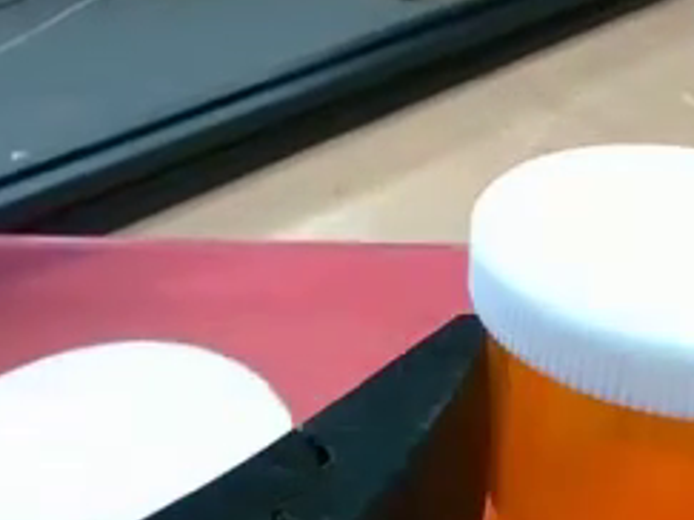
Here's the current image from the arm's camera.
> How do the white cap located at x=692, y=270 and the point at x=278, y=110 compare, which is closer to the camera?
The white cap located at x=692, y=270.
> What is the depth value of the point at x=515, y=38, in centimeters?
32.4 cm.
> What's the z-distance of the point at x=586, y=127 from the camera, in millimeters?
283 mm.
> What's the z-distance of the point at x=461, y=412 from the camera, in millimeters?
85 mm.
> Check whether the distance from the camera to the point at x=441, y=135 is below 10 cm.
No.
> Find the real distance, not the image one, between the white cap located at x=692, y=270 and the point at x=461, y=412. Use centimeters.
2.5 cm.
